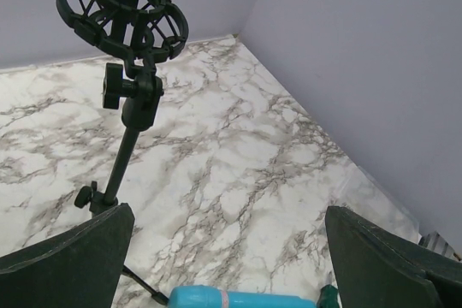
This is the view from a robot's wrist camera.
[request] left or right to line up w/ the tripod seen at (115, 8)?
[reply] Left.
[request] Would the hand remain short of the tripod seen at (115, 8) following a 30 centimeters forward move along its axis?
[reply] No.
